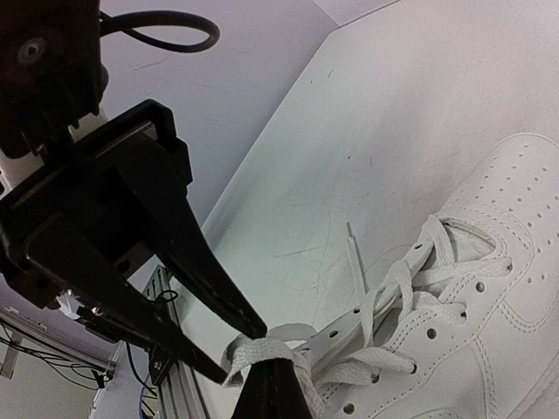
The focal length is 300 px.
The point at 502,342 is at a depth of 0.082 metres.
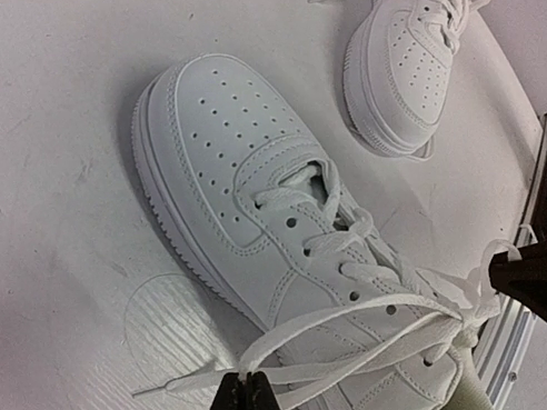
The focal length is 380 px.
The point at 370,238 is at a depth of 0.159 metres.
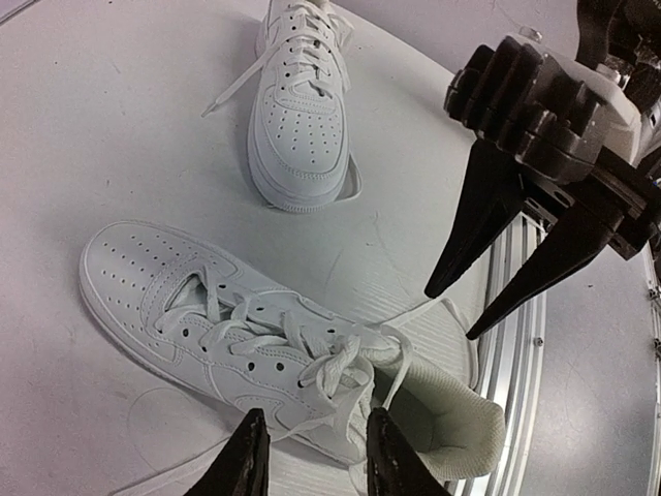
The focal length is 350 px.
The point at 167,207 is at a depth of 0.267 metres.
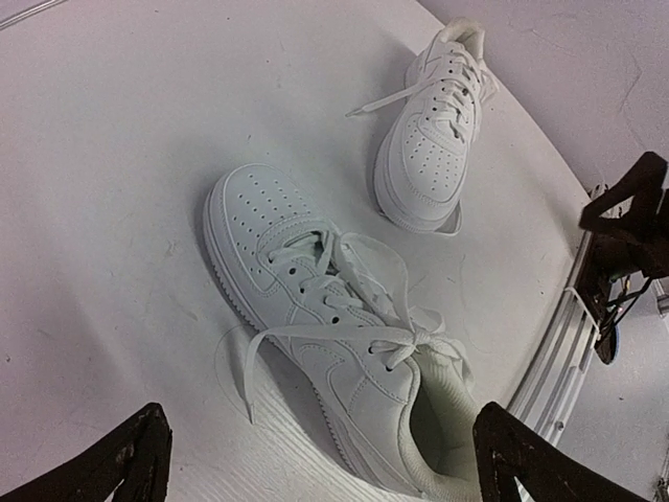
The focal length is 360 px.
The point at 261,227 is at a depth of 0.222 metres.
